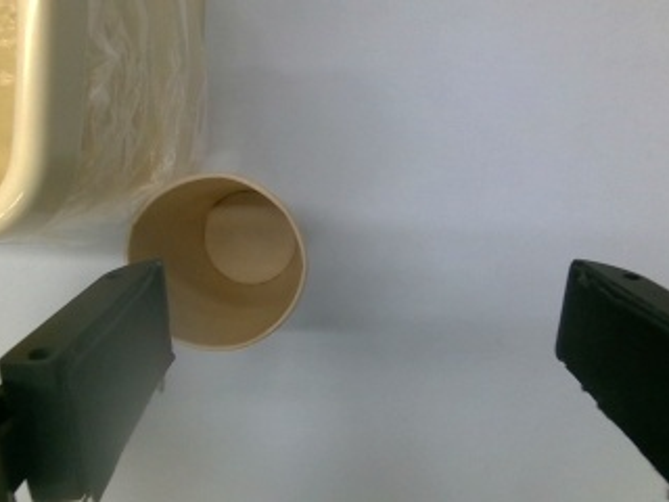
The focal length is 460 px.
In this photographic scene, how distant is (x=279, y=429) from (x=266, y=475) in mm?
32

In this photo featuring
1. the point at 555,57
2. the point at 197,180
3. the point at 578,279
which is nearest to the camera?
the point at 578,279

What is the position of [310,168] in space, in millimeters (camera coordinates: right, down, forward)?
(-13, -46, 251)

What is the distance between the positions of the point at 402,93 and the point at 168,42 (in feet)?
0.41

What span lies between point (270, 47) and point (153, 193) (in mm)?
112

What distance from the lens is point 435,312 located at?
26.4 cm

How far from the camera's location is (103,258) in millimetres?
258

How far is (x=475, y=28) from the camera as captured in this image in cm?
24.2

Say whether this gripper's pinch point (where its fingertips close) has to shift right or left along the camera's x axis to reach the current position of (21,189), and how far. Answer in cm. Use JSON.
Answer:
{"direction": "left", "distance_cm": 8.4}

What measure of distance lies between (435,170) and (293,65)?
96 mm

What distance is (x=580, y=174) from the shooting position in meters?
0.25

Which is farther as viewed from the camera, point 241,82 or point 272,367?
point 272,367

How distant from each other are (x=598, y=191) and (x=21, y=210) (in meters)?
0.27

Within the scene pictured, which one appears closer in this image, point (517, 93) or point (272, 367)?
point (517, 93)

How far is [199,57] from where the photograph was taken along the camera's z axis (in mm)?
227

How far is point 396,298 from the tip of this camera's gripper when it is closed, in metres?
0.15

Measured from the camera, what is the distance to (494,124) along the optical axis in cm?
24.9

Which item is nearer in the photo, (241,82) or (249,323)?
(249,323)

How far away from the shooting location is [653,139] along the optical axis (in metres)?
0.25

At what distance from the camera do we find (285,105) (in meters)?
0.25

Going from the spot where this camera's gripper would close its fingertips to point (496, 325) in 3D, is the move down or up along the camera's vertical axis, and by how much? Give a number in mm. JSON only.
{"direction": "down", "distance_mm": 36}

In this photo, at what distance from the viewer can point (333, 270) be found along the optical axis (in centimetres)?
26.0

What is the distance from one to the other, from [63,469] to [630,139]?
0.946 ft

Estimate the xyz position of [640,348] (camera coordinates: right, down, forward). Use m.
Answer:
(0.051, 0.016, 0.077)

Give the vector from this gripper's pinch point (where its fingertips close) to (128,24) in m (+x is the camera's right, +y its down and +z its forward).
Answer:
(-0.070, -0.077, 0.026)

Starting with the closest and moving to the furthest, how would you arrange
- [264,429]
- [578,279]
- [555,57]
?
[578,279] < [555,57] < [264,429]

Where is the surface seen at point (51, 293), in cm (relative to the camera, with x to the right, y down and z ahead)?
(-16.7, 2.5, 26.1)
